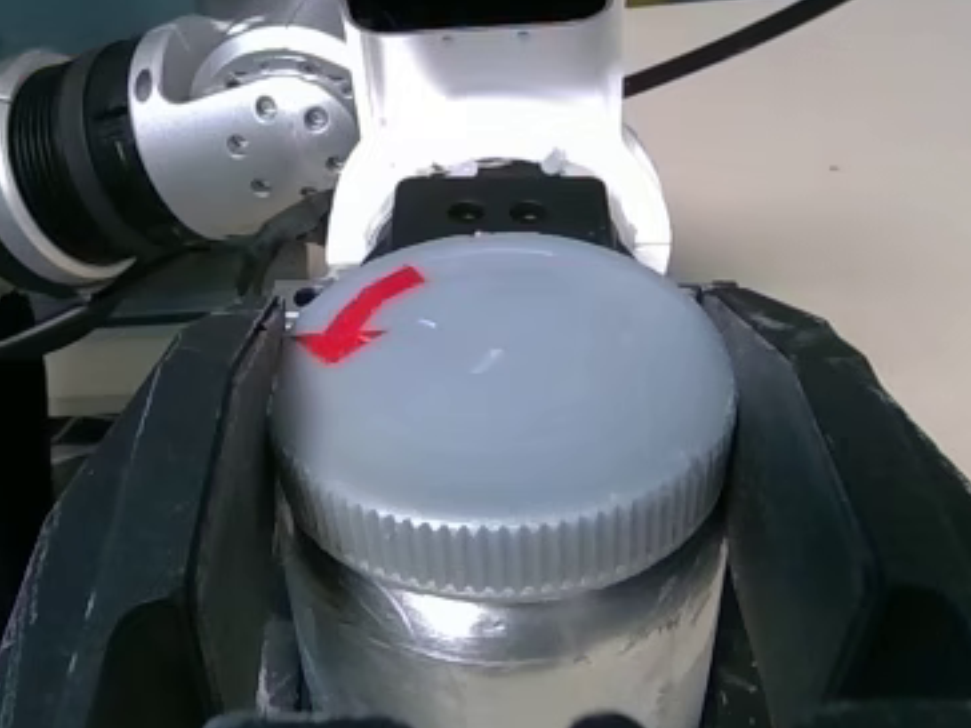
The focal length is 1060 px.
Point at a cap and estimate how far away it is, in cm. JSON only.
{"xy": [505, 388], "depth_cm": 11.5}
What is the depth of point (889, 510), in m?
0.088
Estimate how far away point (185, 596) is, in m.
0.084
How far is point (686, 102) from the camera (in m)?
0.562
